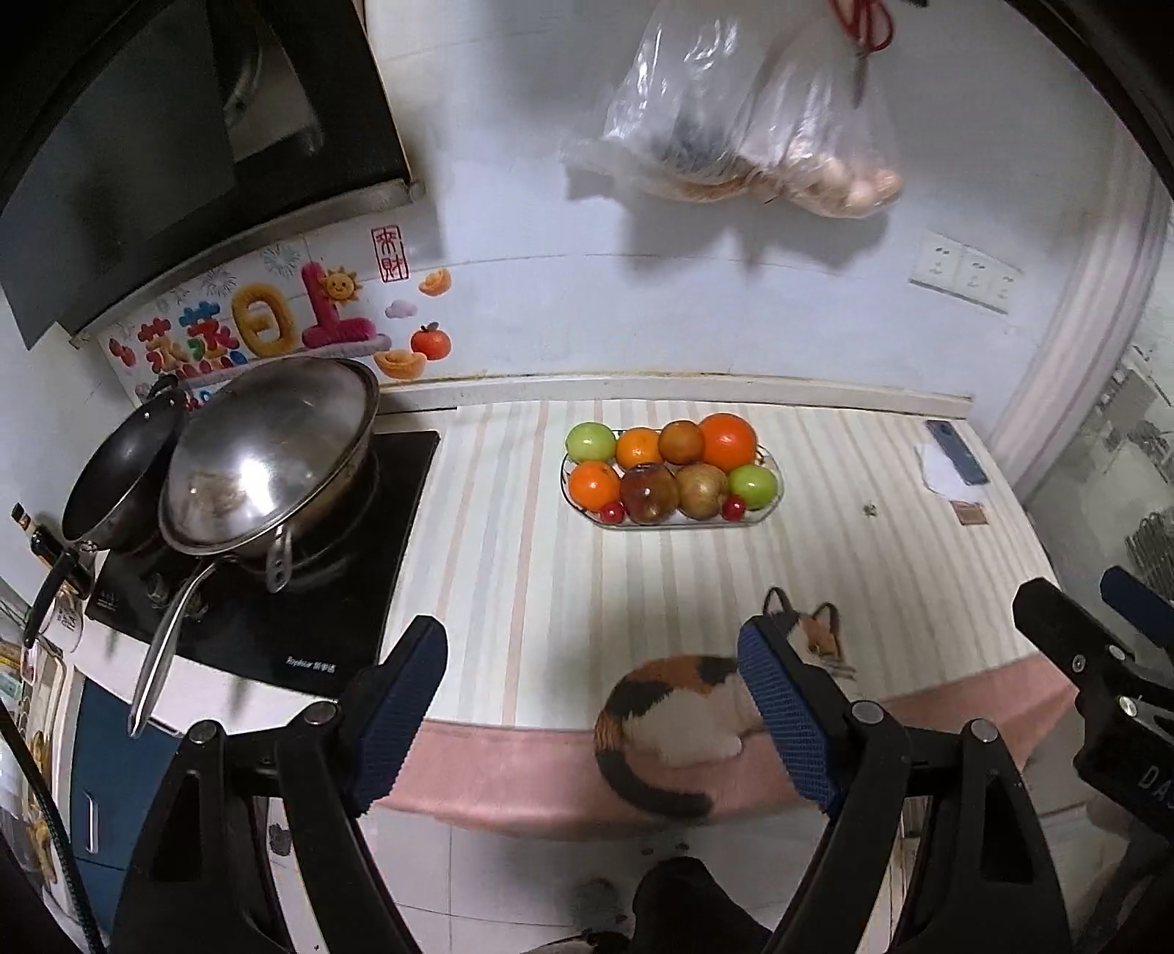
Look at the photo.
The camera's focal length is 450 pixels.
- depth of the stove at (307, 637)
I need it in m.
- Roughly 0.42 metres.
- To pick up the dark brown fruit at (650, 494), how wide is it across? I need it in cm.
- Looks like 6 centimetres.
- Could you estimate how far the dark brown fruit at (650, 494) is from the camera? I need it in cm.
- 46 centimetres or so.
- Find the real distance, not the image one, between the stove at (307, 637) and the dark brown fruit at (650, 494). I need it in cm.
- ~42 centimetres
